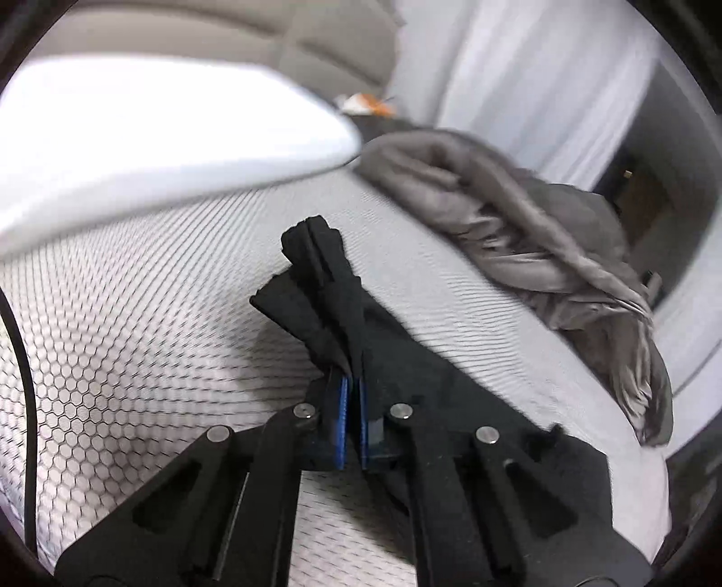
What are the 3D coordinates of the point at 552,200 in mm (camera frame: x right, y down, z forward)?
(381, -166, 421)

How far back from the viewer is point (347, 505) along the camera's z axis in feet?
0.551

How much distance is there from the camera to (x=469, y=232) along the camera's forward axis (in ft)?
1.677

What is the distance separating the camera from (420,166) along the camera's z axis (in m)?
0.500

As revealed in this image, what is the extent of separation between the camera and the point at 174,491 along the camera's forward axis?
0.045 metres

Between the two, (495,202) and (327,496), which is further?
(495,202)

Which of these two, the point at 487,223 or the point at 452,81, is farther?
the point at 452,81

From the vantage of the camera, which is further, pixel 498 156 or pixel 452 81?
pixel 452 81

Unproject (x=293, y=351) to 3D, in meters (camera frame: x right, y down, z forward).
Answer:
(-0.059, 0.061, 0.254)

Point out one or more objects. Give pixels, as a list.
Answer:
- black pants (334, 289)
- white pillow (149, 149)

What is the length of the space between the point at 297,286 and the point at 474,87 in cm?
178.8

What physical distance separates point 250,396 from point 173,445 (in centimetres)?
8.1

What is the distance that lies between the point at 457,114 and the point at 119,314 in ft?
6.041

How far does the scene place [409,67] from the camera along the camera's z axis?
136.5 centimetres

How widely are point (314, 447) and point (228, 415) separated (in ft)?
0.526

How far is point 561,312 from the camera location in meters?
0.502

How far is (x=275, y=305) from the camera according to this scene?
0.467ft

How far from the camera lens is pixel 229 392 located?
20.3cm
